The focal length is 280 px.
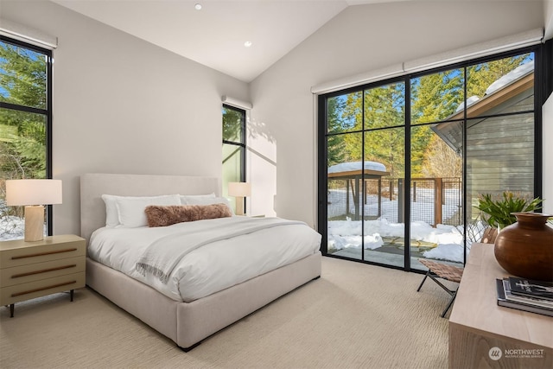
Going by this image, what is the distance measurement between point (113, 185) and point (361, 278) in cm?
318

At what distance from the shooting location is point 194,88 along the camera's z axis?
178 inches

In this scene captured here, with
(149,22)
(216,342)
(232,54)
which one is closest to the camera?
(216,342)

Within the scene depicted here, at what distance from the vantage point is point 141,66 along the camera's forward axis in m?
3.85

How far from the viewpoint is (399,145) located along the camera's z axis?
3746 millimetres

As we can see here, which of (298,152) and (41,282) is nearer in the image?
(41,282)

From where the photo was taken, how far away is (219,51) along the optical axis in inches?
171

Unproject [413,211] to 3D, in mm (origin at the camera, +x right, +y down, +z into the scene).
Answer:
(1760, 344, 3631)

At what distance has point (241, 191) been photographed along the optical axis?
4.72 meters

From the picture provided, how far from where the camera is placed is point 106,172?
11.5ft

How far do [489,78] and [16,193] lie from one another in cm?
484

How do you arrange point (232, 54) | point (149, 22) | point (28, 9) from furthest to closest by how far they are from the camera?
point (232, 54), point (149, 22), point (28, 9)

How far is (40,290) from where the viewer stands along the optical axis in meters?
2.47

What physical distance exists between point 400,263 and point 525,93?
7.73 ft

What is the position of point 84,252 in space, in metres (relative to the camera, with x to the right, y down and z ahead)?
(-1.87, 0.66, 2.74)

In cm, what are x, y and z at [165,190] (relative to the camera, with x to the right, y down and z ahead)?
(-154, 8, 391)

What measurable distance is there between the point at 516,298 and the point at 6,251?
11.1 ft

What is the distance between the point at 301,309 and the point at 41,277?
2310mm

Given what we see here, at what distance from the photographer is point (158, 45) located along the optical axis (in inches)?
158

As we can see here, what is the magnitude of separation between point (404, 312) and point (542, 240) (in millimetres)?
1396

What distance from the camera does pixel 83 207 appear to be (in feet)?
10.4

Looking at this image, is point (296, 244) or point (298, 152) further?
point (298, 152)
